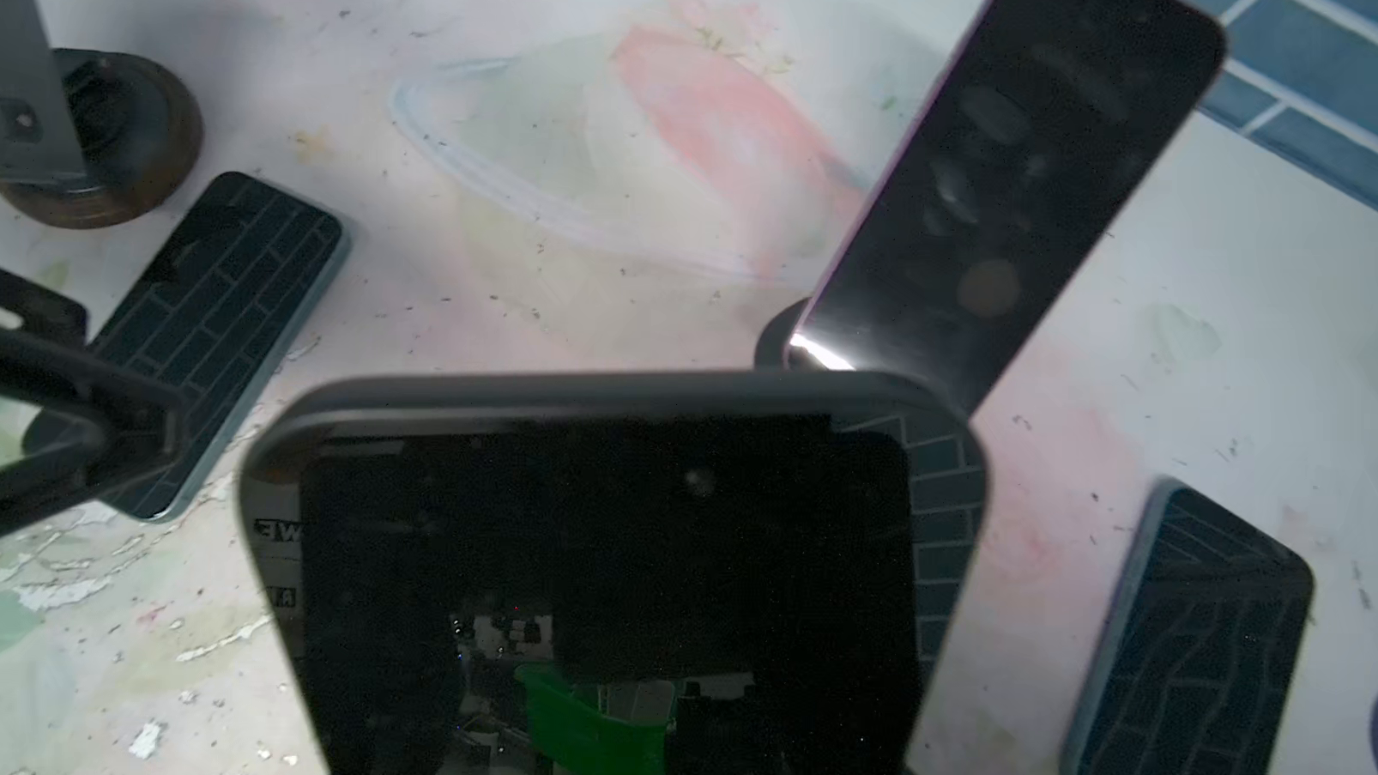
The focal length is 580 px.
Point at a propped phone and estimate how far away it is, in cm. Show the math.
Pixel: (1022, 177)
Edge pixels: (915, 123), (1101, 237)
Span in pixels = √((1101 − 915)² + (237 − 123)²) = 218 px
Actual span ≈ 7.0 cm
Depth = focal length × actual span / span in pixels = 580 × 7.0 / 218 = 18.6 cm
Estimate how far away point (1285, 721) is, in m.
0.26
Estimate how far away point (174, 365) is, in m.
0.25
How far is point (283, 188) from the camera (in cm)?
28.9
